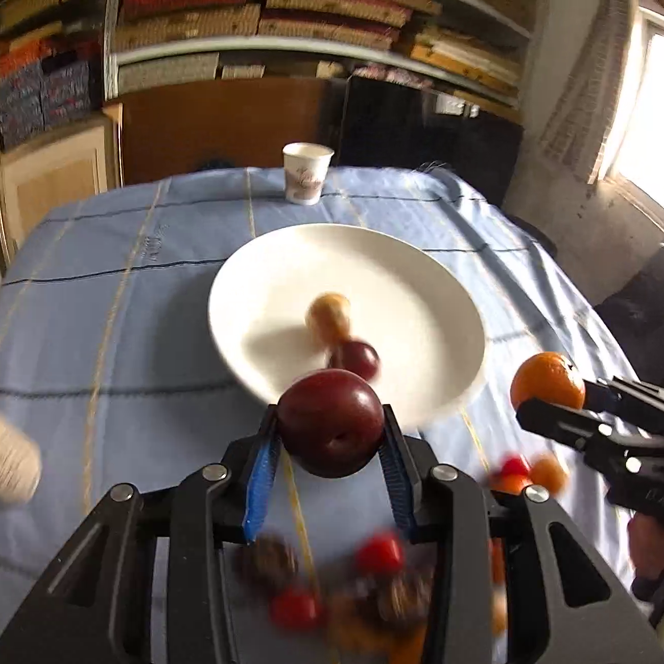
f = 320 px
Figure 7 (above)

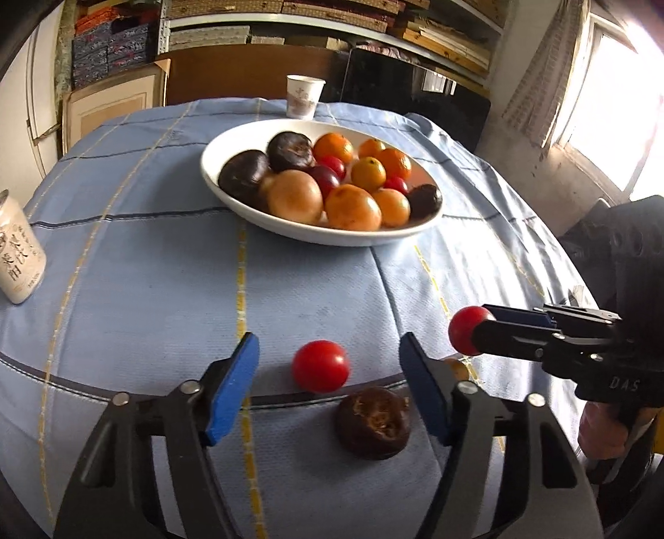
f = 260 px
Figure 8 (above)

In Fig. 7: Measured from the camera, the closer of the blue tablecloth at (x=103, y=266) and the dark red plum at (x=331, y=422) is the dark red plum.
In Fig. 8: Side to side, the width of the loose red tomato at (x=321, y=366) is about 3.1 cm.
